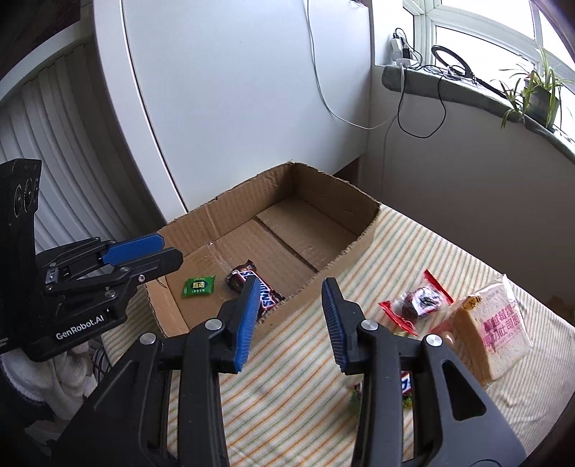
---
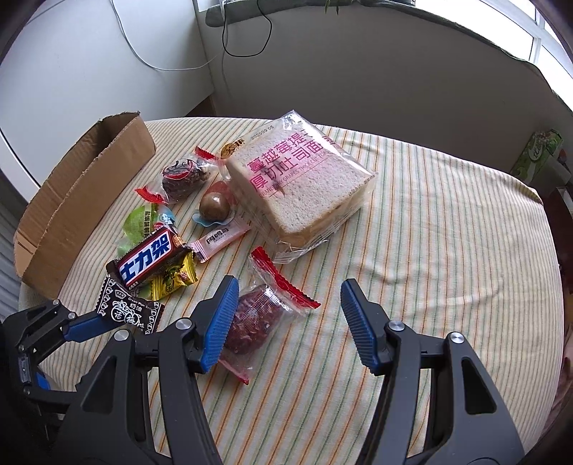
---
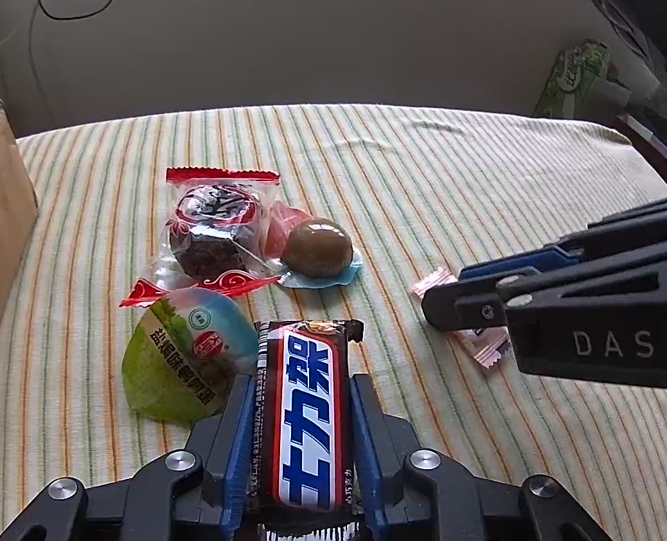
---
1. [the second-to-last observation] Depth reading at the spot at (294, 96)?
22.9 inches
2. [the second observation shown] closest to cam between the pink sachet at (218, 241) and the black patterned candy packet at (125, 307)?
the black patterned candy packet
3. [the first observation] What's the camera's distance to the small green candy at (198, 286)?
9.6 inches
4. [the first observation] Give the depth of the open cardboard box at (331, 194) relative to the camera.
11.8 inches
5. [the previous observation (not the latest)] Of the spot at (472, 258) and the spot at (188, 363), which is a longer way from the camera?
the spot at (472, 258)
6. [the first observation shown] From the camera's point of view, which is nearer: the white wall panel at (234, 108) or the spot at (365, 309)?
the spot at (365, 309)
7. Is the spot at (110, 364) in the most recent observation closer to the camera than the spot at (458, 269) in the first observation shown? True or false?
true
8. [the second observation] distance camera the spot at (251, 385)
4.4 inches
